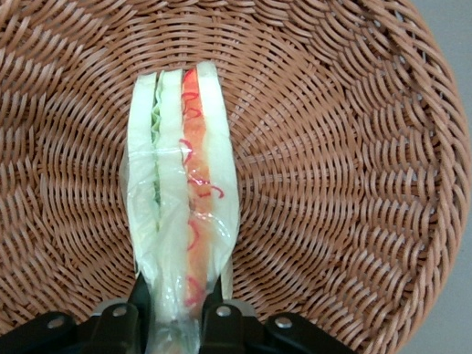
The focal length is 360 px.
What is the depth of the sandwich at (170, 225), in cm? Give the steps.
Real size ≈ 4.7 cm
Endpoints: (130, 229), (239, 219)
Size in pixels = sqrt((239 - 130)^2 + (229 - 219)^2) = 109 px
Depth = focal length * real size / size in pixels = 360 * 4.7 / 109 = 15.5 cm
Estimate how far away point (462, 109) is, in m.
0.173
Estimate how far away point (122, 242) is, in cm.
24.4
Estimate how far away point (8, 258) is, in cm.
22.5
